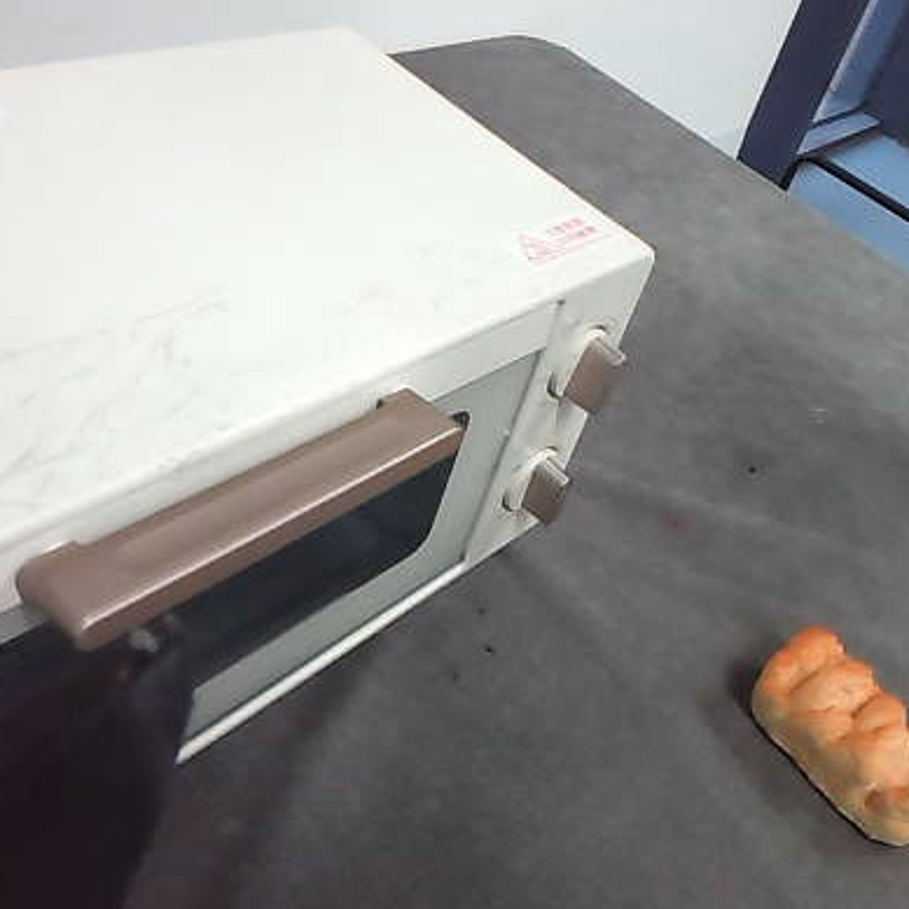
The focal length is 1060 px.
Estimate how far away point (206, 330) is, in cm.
33.0
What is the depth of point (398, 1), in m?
0.980
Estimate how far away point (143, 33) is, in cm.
79.1
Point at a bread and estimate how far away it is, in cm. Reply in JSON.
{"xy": [882, 769], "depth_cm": 48.8}
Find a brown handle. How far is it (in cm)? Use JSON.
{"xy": [108, 587], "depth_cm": 26.7}
